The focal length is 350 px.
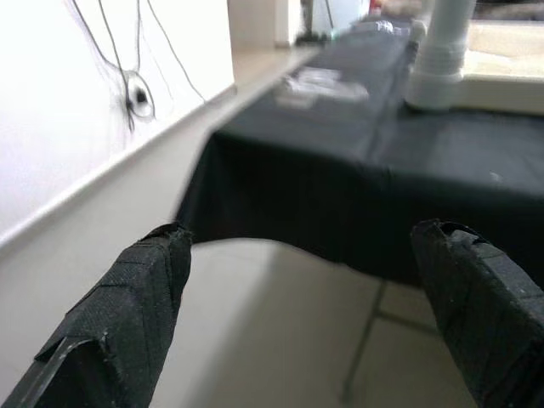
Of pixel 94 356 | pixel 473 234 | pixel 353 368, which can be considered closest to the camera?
pixel 94 356

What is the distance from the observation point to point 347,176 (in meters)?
0.265

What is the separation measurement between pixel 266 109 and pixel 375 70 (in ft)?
0.617

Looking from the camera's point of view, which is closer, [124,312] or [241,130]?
[124,312]

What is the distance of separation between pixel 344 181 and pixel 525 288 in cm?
20.4

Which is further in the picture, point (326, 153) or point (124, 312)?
point (326, 153)

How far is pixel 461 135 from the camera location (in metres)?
0.292

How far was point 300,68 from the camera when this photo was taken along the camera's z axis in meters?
0.478

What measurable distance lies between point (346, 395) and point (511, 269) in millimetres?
829

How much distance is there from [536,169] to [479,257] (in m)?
0.226

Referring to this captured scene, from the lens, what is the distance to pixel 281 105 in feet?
1.218

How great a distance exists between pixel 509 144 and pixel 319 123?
0.160 m

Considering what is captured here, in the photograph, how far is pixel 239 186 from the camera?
1.069 feet

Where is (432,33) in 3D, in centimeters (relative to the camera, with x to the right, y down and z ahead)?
(14.1, -14.1, 29.7)

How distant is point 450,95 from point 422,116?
34mm

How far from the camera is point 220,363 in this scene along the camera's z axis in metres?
0.849

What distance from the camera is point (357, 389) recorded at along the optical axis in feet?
2.538

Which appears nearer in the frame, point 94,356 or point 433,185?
point 94,356

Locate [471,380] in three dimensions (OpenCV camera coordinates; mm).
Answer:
(44, 41, 74)

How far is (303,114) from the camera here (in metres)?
0.353

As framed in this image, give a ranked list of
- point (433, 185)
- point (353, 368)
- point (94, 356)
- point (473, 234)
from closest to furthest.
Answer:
point (94, 356)
point (473, 234)
point (433, 185)
point (353, 368)

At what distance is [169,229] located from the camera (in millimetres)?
95

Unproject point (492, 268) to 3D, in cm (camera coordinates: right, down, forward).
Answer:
(4.7, 1.5, 7.2)
